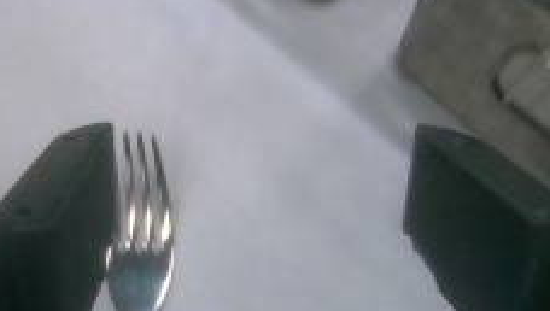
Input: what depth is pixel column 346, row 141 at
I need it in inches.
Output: 7.9
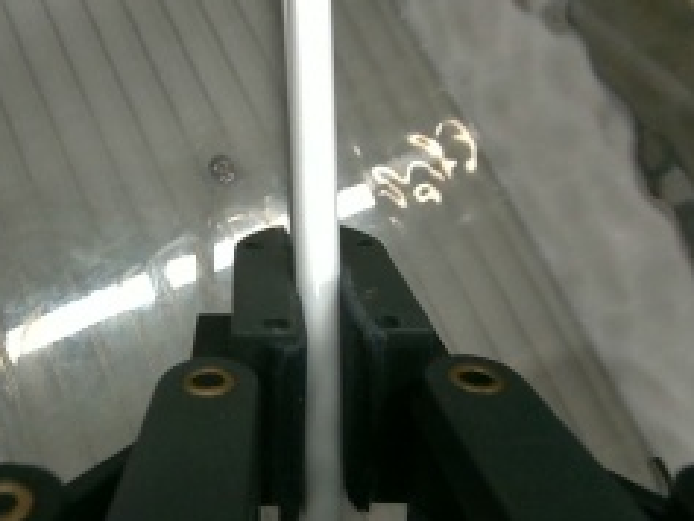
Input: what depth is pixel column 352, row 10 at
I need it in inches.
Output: 7.5
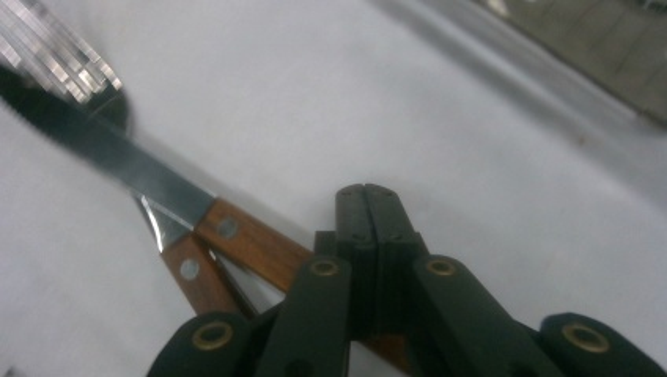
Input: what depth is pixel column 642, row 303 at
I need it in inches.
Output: 4.1
